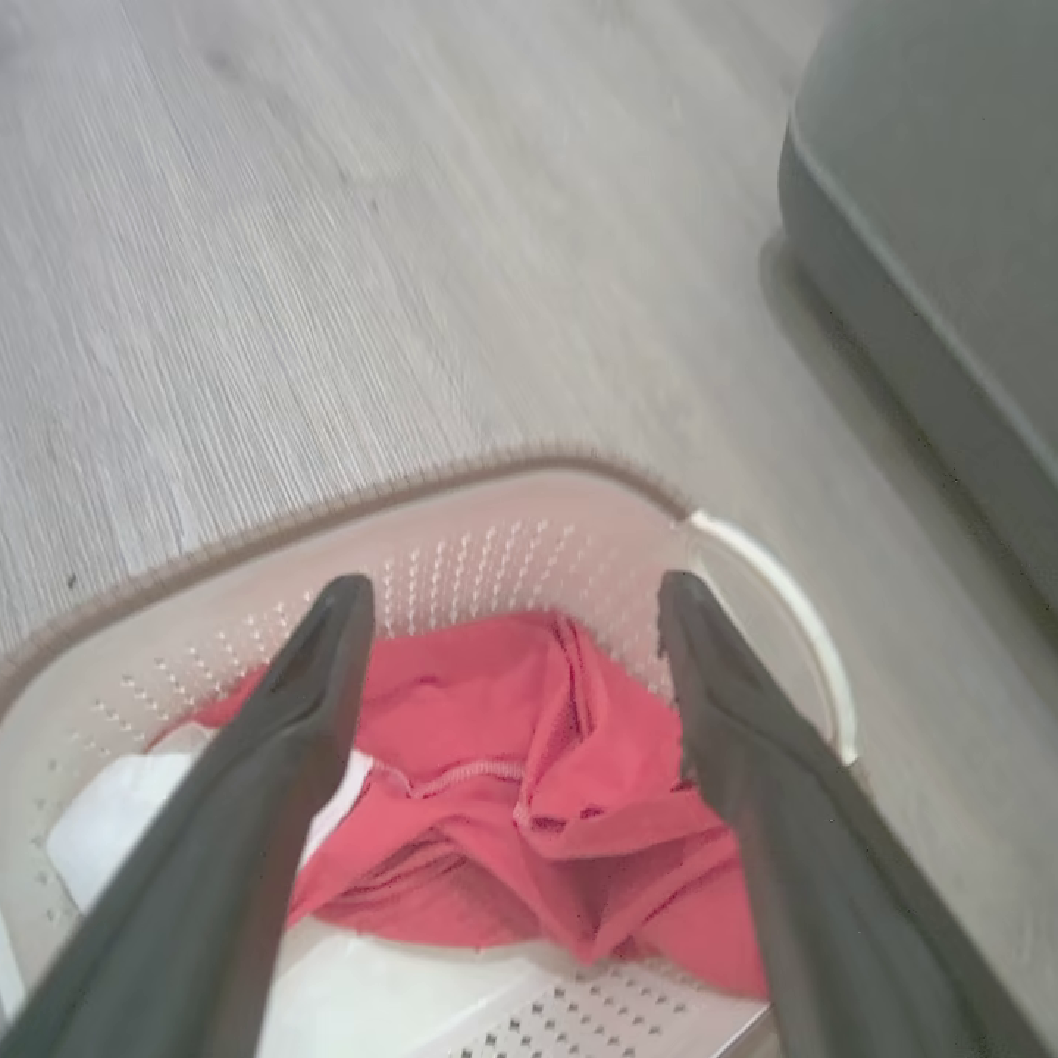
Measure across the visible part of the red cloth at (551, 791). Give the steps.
Real size ≈ 15.6 cm
Edge pixels: (528, 940), (577, 626)
Size in pixels = √((577 - 528)² + (940 - 626)²) = 318 px
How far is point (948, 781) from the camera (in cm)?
45.5
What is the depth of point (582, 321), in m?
0.56
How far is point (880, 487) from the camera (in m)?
0.55
